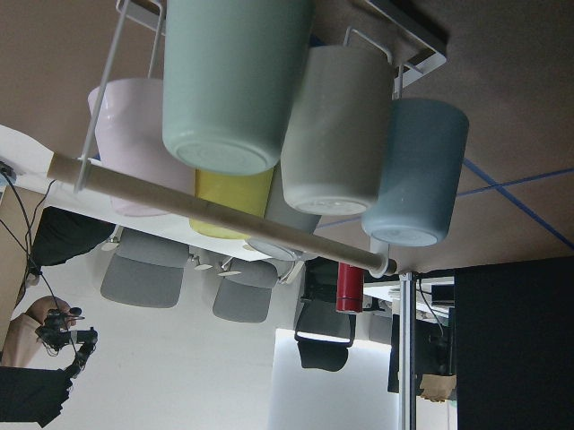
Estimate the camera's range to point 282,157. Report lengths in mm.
roughly 251 mm
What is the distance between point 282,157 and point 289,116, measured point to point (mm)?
roughly 48 mm
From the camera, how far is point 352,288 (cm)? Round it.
roughly 100 cm
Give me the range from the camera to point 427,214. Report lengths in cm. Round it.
roughly 26 cm
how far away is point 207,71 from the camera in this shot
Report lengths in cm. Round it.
roughly 18 cm
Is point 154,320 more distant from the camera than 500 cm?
nope
